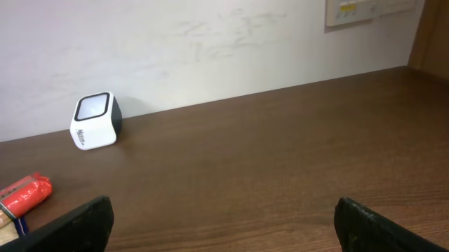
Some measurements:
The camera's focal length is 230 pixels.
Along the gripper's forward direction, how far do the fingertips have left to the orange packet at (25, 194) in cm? 20.6 centimeters.
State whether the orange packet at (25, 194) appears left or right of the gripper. Left.
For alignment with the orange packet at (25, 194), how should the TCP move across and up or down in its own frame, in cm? 31.4 centimeters left, then 17.9 centimeters down.
